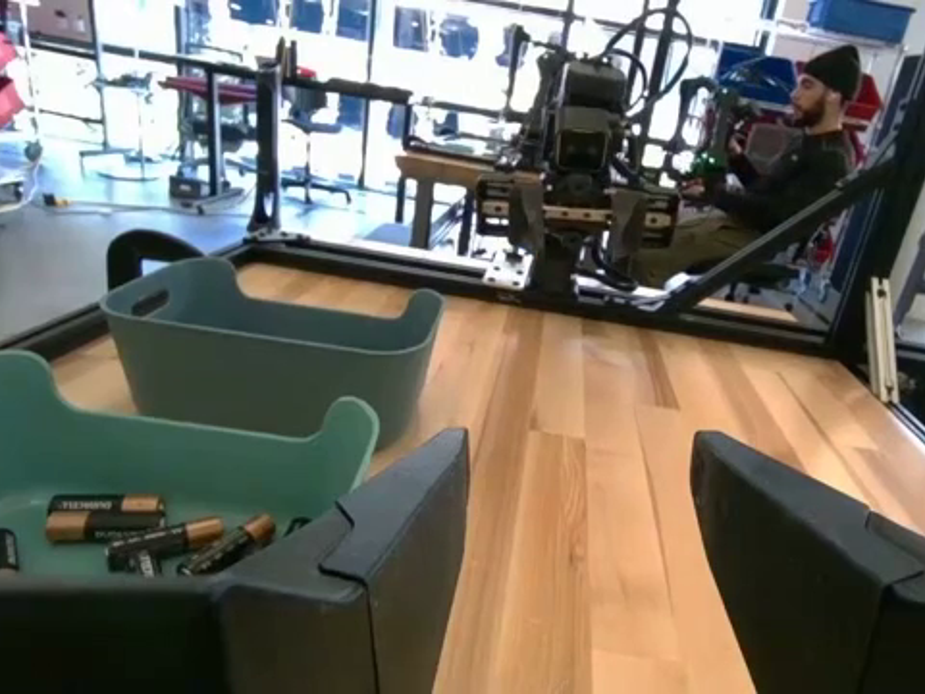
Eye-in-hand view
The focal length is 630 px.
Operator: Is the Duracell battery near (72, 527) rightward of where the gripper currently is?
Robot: nope
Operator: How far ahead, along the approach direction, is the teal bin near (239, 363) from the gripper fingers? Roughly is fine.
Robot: Around 253mm to go.
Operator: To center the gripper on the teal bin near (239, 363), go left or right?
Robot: Pretty sure it's left.
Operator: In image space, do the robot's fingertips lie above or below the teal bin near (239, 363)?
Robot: In the picture, the robot's fingertips are below the teal bin near (239, 363).
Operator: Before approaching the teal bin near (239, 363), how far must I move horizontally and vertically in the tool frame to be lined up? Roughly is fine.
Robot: Go 185mm to the left and 77mm down.
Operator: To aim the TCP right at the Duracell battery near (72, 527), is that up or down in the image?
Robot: Looks like down.
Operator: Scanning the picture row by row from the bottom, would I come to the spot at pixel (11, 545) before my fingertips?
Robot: Yep.
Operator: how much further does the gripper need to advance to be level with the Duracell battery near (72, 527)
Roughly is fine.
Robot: 152mm from the fingertips.
